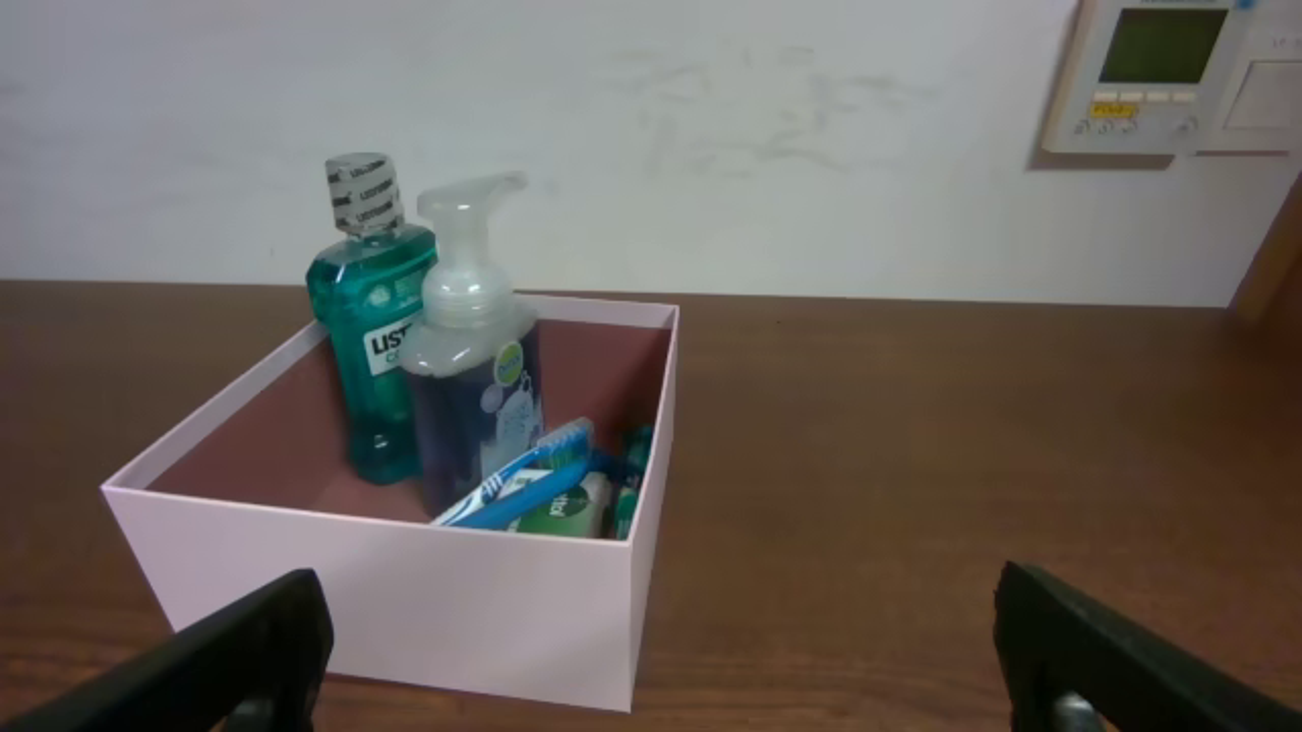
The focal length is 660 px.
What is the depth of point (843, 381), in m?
0.489
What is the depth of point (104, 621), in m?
0.293
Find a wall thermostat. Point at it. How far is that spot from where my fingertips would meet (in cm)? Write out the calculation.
Where the fingertips would meet: pixel (643, 605), depth ≈ 9.5 cm
Wall thermostat: pixel (1170, 80), depth ≈ 51.8 cm
Forward = object depth − fingertip depth = 51.8 − 9.5 = 42.3 cm
Right of the fingertips ≈ 41.7 cm
Down from the fingertips ≈ -26.0 cm
Distance = √(forward² + right² + down²) = √(42.3² + 41.7² + (-26.0)²) = 64.8 cm
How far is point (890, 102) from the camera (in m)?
0.550
